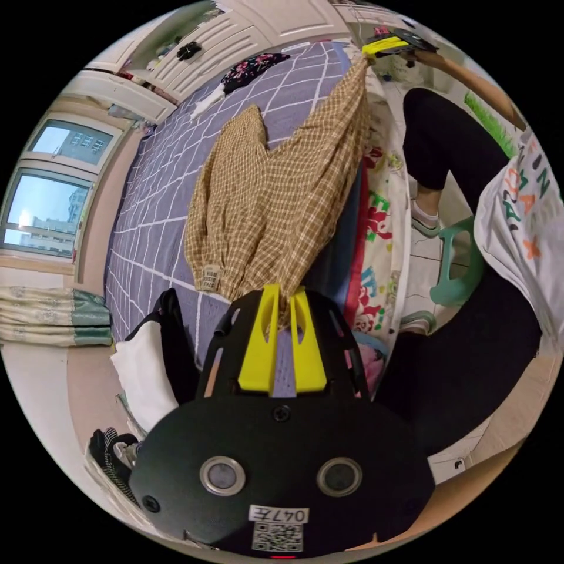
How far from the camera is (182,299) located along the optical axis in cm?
35.6

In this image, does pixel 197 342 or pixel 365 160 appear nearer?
pixel 365 160

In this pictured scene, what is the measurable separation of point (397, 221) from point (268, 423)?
0.872ft

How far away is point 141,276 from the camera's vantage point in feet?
1.685

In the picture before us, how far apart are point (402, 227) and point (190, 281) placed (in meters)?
0.426

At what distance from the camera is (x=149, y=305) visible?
452mm

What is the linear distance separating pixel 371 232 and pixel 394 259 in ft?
0.164

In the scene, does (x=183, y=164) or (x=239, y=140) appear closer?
(x=239, y=140)

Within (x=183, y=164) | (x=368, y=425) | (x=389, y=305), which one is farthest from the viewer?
(x=183, y=164)

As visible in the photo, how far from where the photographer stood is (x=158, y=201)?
52.8cm

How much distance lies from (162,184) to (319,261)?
0.814 metres

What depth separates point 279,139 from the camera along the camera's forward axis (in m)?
0.278

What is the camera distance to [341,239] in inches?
8.18

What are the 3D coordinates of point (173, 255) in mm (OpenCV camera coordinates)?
(-307, -85, 395)

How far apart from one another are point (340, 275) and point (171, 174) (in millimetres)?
792

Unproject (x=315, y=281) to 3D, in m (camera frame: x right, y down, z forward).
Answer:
(0.043, -0.006, 0.221)

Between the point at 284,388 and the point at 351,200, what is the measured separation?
0.961 ft

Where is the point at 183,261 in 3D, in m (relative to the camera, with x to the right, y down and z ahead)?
(-0.256, -0.062, 0.370)

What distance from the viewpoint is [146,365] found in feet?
0.748

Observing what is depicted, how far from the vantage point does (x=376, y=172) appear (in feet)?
0.650

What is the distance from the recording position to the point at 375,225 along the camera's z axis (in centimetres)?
19.5

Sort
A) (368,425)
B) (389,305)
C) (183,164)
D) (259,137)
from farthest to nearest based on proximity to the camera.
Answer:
1. (183,164)
2. (259,137)
3. (389,305)
4. (368,425)

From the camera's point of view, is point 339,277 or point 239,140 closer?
point 339,277
